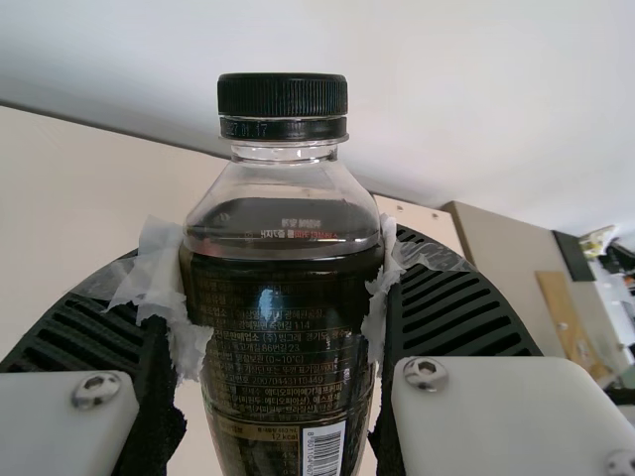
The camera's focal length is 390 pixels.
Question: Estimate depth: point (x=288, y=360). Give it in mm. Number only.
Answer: 97

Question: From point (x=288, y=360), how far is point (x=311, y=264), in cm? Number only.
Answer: 2.6

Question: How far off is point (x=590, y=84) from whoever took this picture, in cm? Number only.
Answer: 53.1

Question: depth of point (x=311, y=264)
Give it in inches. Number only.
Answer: 3.6

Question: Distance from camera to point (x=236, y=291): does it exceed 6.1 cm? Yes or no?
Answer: yes

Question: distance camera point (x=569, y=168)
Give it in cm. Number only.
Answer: 76.3

